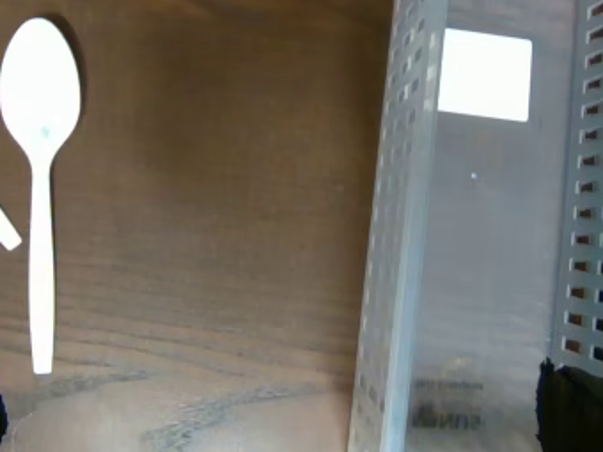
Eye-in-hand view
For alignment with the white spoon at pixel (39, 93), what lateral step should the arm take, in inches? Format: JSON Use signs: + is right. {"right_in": -4.3}
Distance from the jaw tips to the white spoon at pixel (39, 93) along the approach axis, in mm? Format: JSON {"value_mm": 203}
